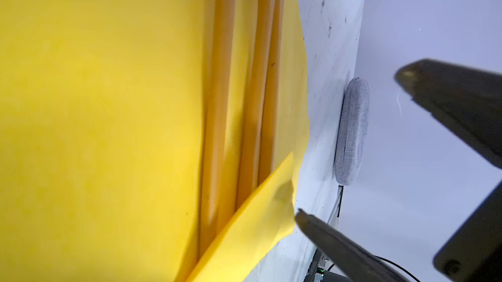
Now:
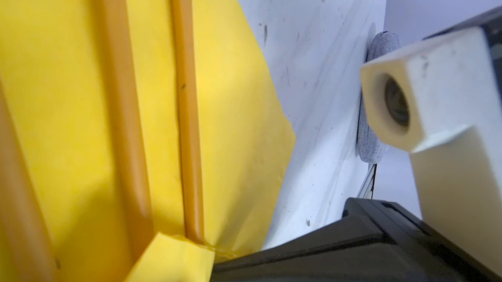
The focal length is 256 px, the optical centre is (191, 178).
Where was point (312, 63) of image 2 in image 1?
[319, 82]
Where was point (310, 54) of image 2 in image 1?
[318, 74]
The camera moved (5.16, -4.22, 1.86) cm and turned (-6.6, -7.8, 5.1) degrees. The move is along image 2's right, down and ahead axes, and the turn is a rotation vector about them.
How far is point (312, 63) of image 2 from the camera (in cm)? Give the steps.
In image 1: (319, 82)
Lens distortion: small, but non-square pixels can throw off triangulation
Depth ≈ 19.5 cm
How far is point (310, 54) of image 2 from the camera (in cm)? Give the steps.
In image 1: (318, 74)
Lens distortion: small, but non-square pixels can throw off triangulation
Depth ≈ 18.9 cm
